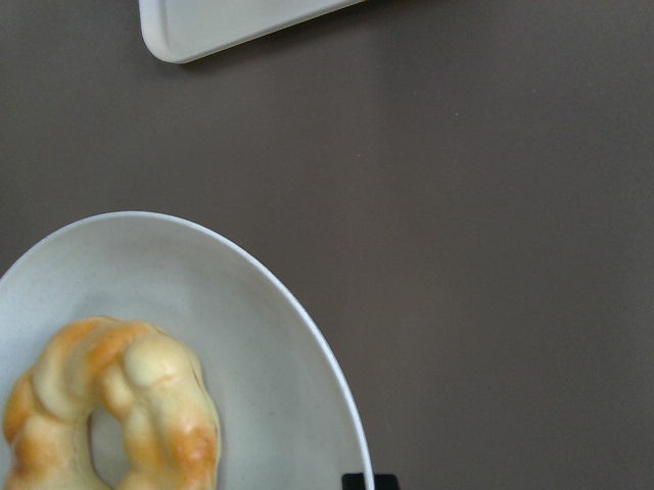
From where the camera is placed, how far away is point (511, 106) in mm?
252

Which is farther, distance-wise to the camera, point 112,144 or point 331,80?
point 112,144

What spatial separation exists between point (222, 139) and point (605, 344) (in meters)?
0.26

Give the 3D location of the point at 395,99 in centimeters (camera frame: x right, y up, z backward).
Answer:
(4.0, 8.4, -27.6)

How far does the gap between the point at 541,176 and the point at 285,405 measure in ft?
0.57

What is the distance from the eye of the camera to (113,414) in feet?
0.57

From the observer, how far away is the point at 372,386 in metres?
0.28

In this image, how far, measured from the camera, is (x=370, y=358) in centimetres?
28.1

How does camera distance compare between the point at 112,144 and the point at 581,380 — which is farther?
the point at 112,144

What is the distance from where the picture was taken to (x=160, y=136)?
34.5 centimetres

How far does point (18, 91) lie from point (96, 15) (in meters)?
0.11

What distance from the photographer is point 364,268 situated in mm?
284

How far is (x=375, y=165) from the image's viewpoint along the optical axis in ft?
0.92

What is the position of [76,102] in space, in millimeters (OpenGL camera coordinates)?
(-208, 116, -388)

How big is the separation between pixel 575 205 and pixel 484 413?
0.393 ft

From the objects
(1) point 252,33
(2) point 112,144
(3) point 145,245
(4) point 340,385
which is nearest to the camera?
(4) point 340,385

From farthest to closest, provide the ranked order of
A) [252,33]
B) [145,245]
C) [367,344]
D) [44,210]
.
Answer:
[44,210] > [252,33] > [367,344] > [145,245]

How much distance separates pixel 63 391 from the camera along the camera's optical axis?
18.1 cm

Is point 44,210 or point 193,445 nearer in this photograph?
point 193,445

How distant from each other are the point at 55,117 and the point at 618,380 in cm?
44.4

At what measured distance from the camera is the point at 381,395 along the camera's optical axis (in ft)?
0.91

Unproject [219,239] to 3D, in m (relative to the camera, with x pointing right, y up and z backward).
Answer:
(-0.040, 0.001, -0.172)

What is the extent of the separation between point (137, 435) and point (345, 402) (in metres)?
0.08
